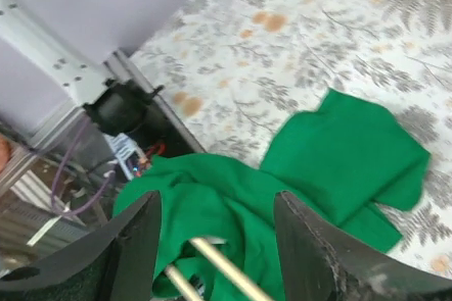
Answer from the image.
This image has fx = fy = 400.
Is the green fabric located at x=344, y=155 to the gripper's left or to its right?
For the green fabric located at x=344, y=155, it's right.

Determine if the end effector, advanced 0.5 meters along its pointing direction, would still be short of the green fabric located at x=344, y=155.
Nope.

